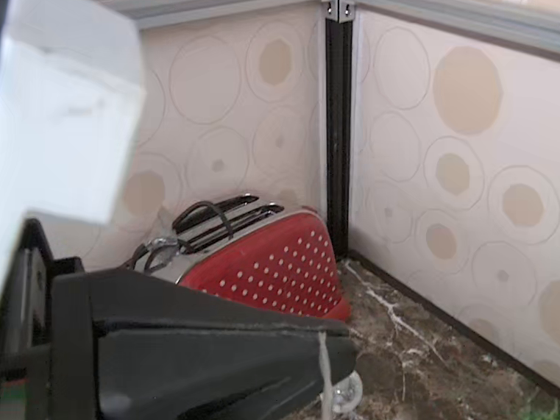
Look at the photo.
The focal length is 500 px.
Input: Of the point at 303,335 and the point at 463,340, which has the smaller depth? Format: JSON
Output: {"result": "point at 303,335"}
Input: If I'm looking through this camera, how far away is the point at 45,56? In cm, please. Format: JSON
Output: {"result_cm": 7.6}
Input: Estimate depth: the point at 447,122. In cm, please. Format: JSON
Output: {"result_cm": 67.5}
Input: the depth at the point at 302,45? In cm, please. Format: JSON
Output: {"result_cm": 75.5}
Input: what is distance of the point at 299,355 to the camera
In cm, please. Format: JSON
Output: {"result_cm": 14.5}
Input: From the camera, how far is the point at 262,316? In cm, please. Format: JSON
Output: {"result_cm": 15.0}
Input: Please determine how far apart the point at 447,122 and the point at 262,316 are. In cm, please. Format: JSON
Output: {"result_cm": 59.4}
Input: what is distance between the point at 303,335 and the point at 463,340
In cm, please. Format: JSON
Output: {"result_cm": 64.0}
